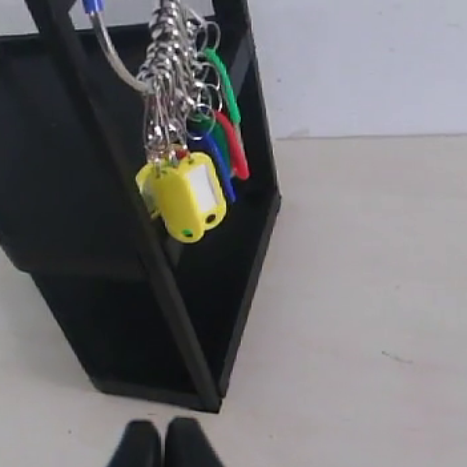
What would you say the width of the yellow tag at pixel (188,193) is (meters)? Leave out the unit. 0.036
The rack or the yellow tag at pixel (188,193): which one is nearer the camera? yellow tag
